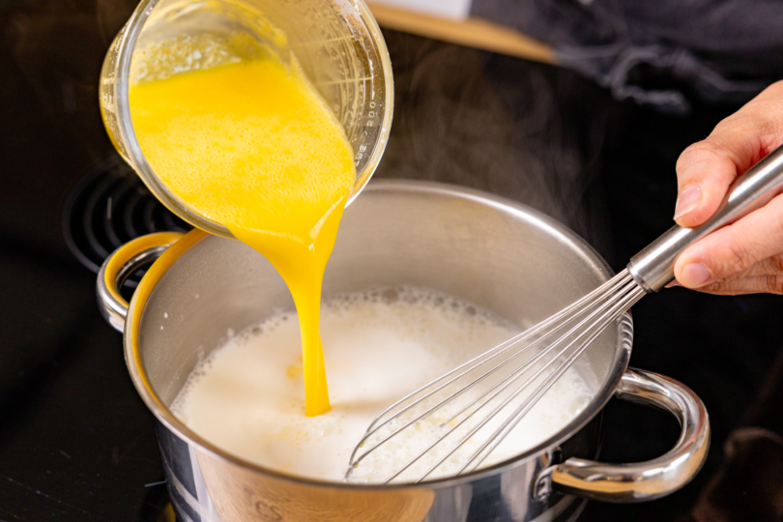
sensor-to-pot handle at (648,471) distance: 36.8 cm
